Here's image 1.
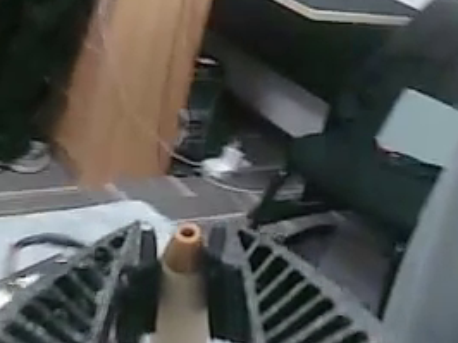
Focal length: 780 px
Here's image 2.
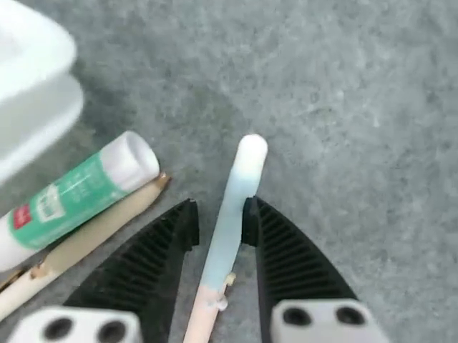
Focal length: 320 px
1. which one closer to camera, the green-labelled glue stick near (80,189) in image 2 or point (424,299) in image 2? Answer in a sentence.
When the green-labelled glue stick near (80,189) in image 2 and point (424,299) in image 2 are compared by distance to the camera, the closer is the green-labelled glue stick near (80,189) in image 2.
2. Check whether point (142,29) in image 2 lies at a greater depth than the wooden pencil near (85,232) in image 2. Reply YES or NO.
NO
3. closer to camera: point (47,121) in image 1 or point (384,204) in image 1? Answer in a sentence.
Between point (47,121) in image 1 and point (384,204) in image 1, the one that comes first in depth is point (384,204) in image 1.
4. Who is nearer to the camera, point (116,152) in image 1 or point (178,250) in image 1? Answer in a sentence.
When point (116,152) in image 1 and point (178,250) in image 1 are compared by distance to the camera, the closer is point (178,250) in image 1.
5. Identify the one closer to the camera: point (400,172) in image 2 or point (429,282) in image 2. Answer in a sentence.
Of point (400,172) in image 2 and point (429,282) in image 2, the lower depth value goes to point (400,172) in image 2.
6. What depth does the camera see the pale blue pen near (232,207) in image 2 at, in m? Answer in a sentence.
From the lens, the pale blue pen near (232,207) in image 2 is about 0.14 meters away.
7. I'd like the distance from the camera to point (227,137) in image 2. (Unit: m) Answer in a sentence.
Measured from the camera, point (227,137) in image 2 is 0.13 meters away.
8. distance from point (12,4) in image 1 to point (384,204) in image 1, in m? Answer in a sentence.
Point (384,204) in image 1 lies at a distance from point (12,4) in image 1 of about 1.03 meters.
